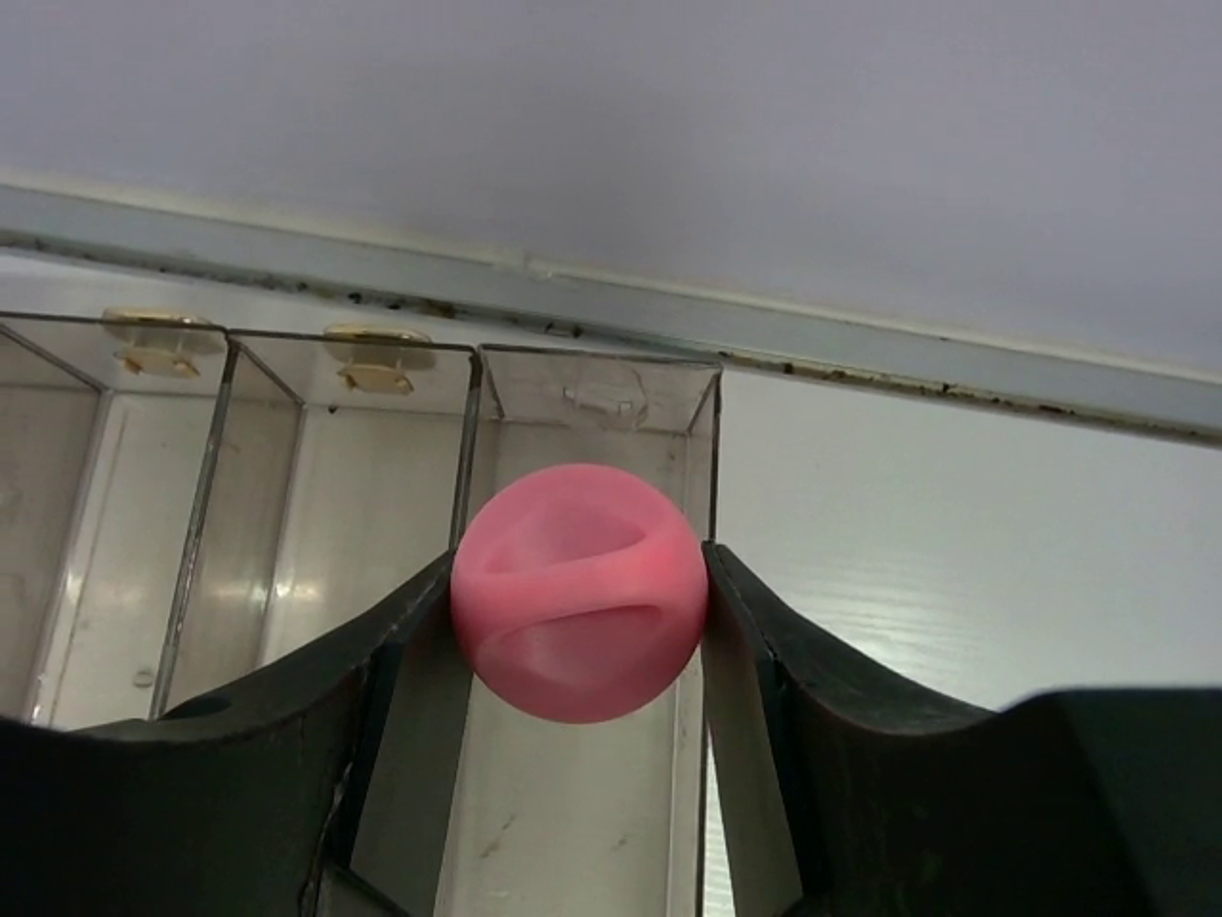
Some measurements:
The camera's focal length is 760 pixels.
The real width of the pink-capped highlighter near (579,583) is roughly 0.041 m.
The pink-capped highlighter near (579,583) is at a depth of 0.114 m.
